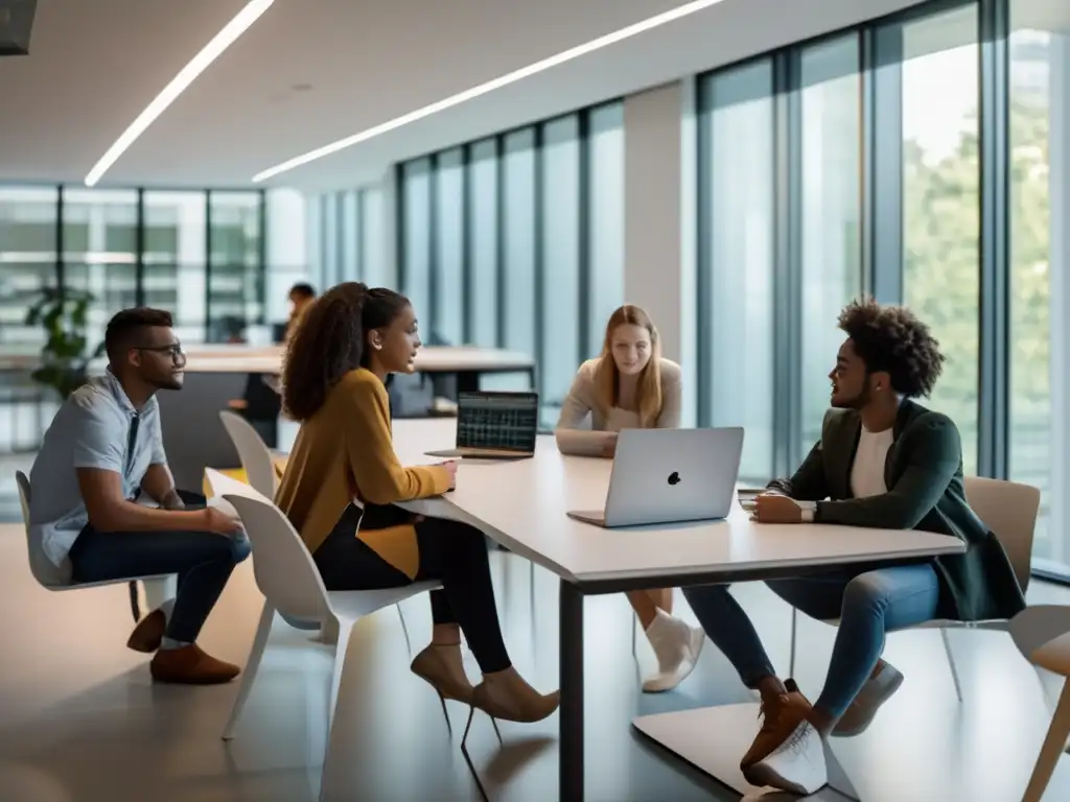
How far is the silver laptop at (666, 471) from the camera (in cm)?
274.2
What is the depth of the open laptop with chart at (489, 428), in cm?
398.6
